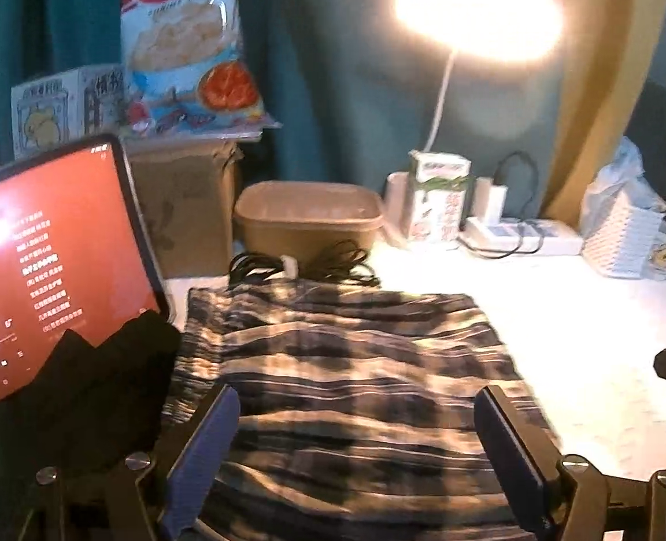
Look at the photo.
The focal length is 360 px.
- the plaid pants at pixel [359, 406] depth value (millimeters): 166
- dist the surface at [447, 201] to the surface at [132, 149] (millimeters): 355
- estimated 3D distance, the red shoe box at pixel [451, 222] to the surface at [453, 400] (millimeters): no red shoe box in this image
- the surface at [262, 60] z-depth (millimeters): 403
